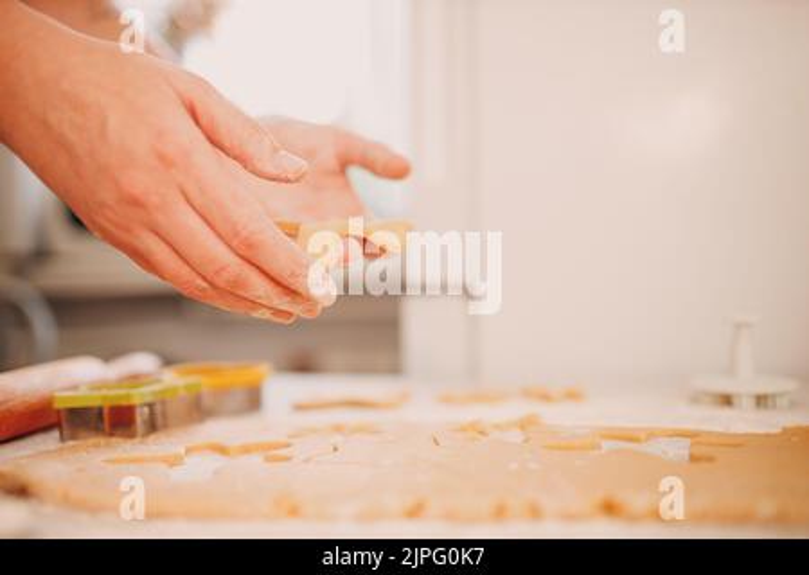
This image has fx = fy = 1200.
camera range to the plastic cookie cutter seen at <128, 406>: 24.9 inches
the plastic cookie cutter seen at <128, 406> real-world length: 3.0 inches
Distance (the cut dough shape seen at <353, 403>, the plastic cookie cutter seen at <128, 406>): 5.9 inches
